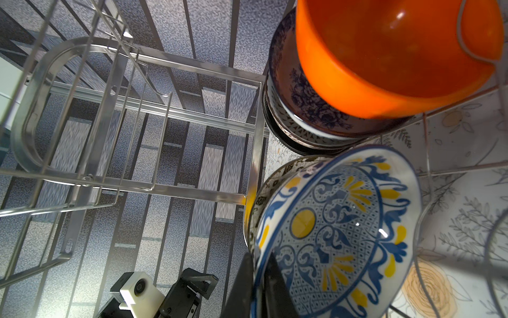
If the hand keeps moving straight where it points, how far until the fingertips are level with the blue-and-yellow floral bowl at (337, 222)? 0.046 metres
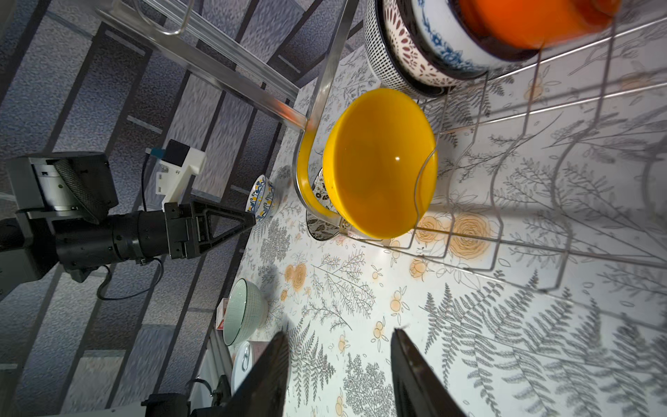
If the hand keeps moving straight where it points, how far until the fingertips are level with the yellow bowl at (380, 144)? 0.142 metres
